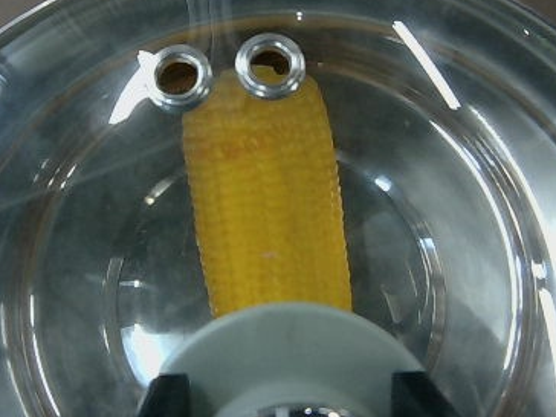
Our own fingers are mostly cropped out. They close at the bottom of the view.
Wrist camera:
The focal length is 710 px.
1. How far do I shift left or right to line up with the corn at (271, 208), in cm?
left: 0.1 cm
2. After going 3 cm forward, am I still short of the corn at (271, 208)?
yes
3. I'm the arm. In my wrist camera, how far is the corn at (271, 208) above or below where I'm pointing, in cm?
up: 3.4 cm
